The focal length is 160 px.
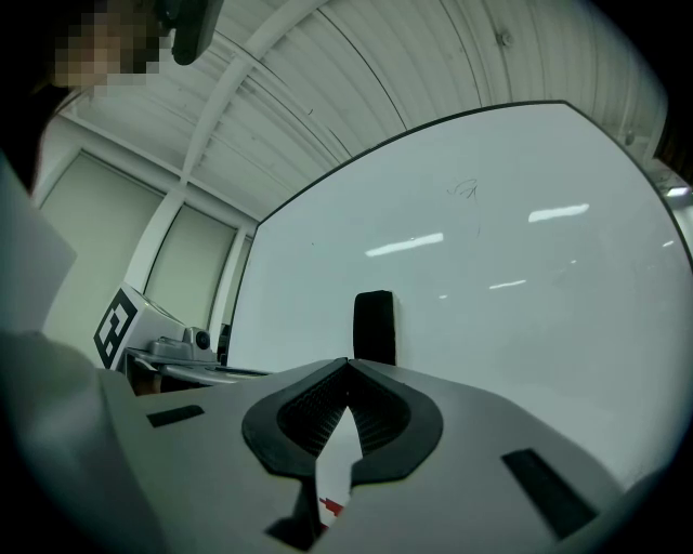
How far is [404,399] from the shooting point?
0.190 feet
